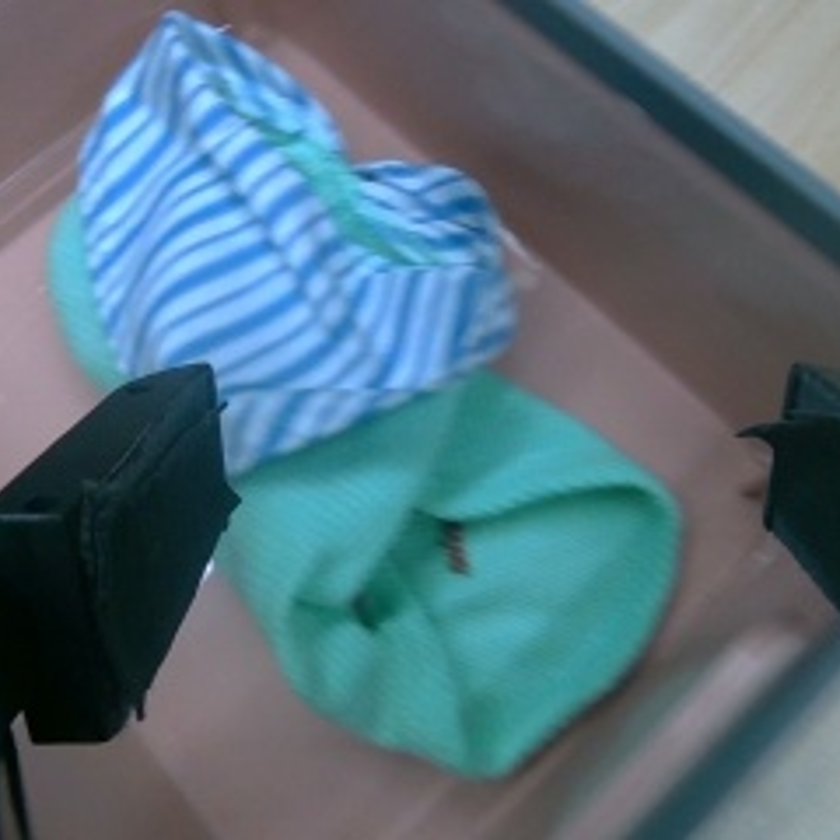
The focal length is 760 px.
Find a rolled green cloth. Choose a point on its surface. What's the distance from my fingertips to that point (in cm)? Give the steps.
Where the fingertips would meet: at (512, 433), depth ≈ 11.2 cm
Rolled green cloth: at (474, 579), depth ≈ 20.4 cm
Ahead = object depth - fingertip depth = 20.4 - 11.2 = 9.2 cm
Right of the fingertips ≈ -0.2 cm
Down from the fingertips ≈ 4.1 cm
Distance = √(ahead² + right² + down²) = √(9.2² + (-0.2)² + 4.1²) = 10.1 cm
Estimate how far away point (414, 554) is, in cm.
20.4
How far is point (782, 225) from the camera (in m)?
0.15
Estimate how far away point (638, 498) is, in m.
0.20
